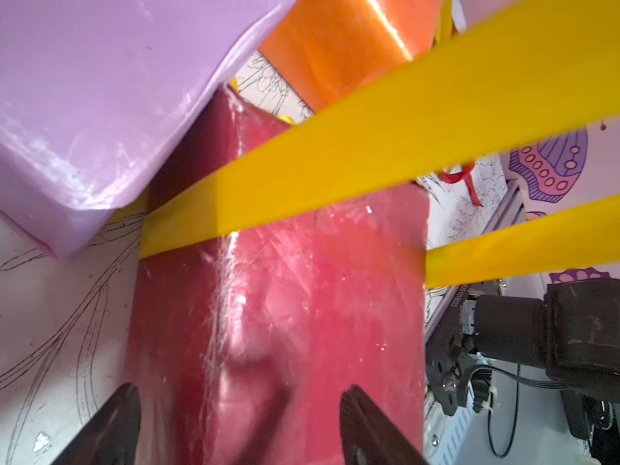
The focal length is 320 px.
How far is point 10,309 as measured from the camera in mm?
105

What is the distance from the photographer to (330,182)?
0.212 ft

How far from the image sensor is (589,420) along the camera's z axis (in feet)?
2.214

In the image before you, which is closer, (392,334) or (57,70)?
(57,70)

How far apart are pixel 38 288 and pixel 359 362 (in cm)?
13.4

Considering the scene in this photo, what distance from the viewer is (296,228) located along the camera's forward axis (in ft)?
0.365

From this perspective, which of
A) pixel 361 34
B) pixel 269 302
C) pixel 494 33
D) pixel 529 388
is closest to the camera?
pixel 494 33

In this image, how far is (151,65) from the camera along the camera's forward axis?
78mm

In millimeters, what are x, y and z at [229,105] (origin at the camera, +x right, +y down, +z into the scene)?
(-26, -38, 97)

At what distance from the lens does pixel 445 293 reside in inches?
15.41

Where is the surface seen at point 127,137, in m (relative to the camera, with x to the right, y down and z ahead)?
(-0.046, -0.023, 0.072)

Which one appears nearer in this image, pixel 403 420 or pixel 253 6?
pixel 253 6

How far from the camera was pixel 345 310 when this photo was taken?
129mm

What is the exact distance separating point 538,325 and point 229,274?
1.161 ft

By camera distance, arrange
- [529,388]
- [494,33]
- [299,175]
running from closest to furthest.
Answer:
[494,33] → [299,175] → [529,388]

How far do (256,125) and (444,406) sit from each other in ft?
1.146

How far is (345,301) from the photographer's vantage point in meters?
0.129

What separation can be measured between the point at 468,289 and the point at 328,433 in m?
0.344

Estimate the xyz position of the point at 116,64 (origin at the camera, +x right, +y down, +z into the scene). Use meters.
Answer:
(-0.049, -0.040, 0.071)

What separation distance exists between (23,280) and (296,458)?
122 mm

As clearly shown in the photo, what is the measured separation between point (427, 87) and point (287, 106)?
0.638 ft

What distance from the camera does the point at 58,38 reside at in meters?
0.062

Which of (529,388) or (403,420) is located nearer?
(403,420)
